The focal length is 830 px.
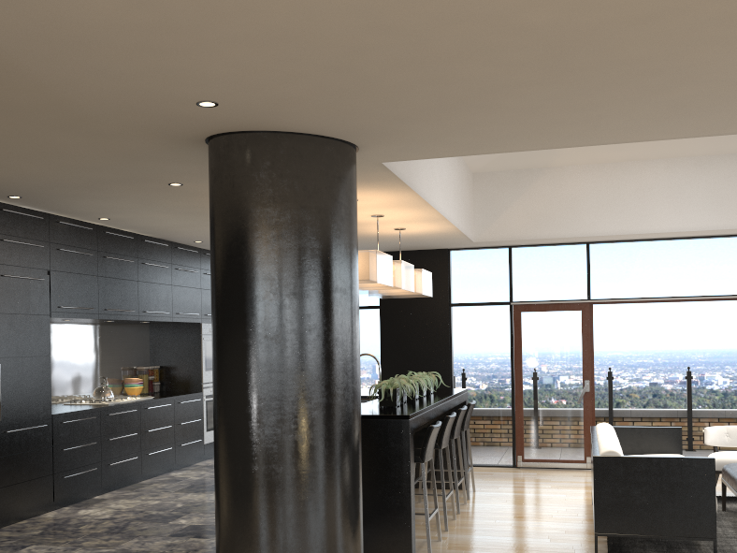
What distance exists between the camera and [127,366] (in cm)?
929

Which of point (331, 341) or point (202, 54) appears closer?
point (202, 54)

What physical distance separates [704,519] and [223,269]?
3764mm

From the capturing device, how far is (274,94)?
12.6 feet

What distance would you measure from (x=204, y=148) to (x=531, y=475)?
6.25 meters

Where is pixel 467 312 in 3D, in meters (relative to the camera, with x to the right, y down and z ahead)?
(1.24, 0.46, 10.41)

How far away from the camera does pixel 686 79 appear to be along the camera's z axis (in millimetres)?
3768

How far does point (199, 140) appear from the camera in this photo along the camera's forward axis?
4.64 m

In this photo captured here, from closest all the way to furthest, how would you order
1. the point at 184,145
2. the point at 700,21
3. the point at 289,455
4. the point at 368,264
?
1. the point at 700,21
2. the point at 289,455
3. the point at 184,145
4. the point at 368,264

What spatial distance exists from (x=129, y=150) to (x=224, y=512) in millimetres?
2142

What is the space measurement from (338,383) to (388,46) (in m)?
1.99

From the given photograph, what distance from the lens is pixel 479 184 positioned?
9865 mm

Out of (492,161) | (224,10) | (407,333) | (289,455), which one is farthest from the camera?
(407,333)

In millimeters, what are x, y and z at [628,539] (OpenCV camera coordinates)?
(2026, 2044, 6347)

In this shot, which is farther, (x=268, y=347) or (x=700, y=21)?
(x=268, y=347)

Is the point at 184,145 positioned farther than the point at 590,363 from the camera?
No

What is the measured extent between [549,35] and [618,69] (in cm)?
58

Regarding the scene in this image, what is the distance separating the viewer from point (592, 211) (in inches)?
375

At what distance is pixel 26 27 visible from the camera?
2.96 metres

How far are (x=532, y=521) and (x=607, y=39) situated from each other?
4924 mm

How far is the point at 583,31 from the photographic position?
10.4ft

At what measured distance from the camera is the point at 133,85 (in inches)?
143

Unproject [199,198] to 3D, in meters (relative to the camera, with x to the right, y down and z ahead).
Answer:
(-1.32, -0.60, 6.48)
